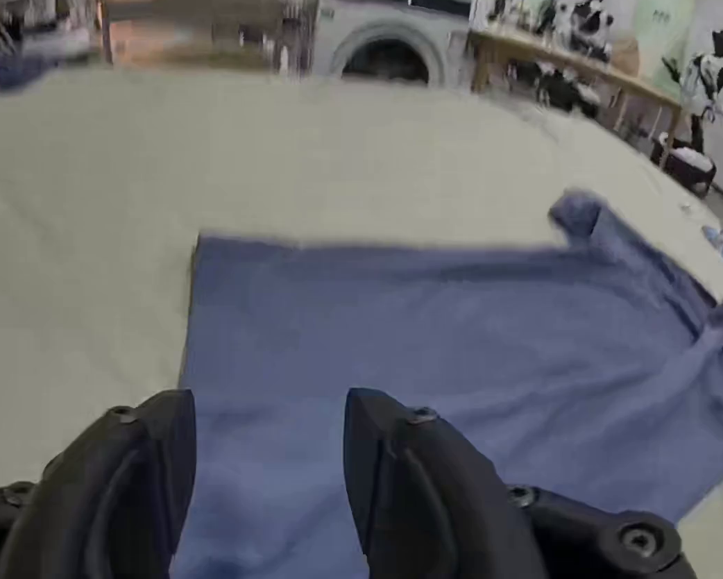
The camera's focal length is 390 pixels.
pixel x=476, y=33 z-depth - 129.8 centimetres
which nearer pixel x=64, y=376 vs pixel x=261, y=114 - Pixel x=64, y=376
camera-to-pixel x=63, y=10 distance - 212.6 centimetres
